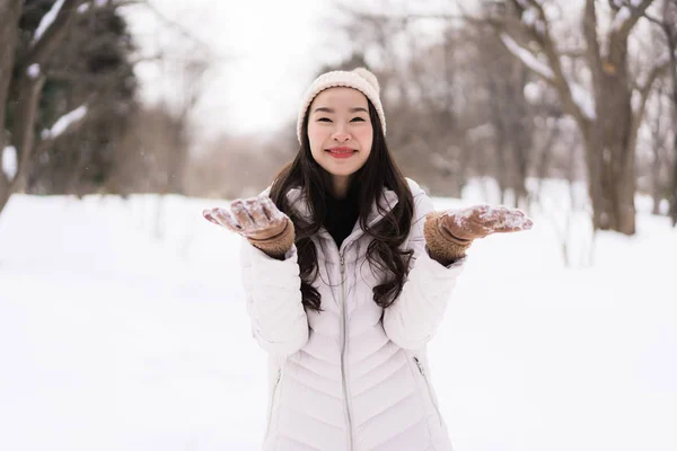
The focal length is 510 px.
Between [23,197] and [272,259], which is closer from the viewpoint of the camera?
[272,259]

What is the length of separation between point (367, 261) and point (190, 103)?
19166 mm

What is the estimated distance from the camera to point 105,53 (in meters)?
15.9

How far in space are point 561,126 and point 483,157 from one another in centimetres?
761

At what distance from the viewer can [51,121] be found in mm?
15453

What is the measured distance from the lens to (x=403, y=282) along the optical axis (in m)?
1.42

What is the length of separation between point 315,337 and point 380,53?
2117 cm

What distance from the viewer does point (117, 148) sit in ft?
60.4

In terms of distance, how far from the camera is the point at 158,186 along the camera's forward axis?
44.0 feet

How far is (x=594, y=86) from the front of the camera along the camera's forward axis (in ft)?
22.6

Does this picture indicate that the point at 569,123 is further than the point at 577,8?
Yes

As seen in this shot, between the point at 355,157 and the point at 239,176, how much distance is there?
51.4 metres

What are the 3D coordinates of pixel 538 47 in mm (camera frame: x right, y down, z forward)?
(3013, -2674, 7703)

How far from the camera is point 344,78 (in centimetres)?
150

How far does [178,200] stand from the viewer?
57.2 feet

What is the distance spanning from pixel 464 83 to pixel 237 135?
3597 cm

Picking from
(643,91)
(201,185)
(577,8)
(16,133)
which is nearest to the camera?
(16,133)

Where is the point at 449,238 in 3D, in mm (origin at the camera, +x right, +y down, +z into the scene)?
(254, 30, 1172)

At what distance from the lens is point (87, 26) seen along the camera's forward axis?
10172 mm

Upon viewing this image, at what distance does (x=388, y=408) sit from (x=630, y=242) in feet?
19.7

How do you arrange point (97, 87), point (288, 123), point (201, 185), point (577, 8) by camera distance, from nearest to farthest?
point (577, 8) → point (97, 87) → point (288, 123) → point (201, 185)

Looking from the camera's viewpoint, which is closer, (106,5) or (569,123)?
(106,5)

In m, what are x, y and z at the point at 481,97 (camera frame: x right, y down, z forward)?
(5.67, -5.09, 20.34)
